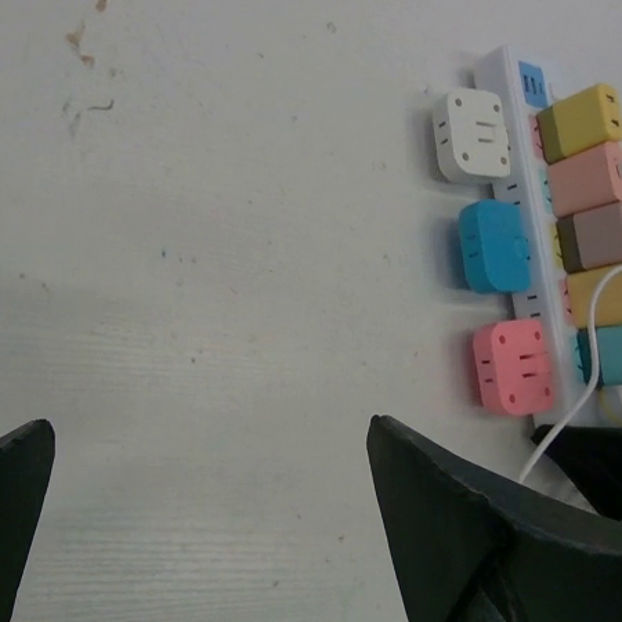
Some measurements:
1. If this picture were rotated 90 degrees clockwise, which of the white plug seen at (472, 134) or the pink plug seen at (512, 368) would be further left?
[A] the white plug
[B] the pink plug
[B]
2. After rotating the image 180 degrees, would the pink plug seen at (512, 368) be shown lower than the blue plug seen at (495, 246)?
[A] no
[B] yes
[A]
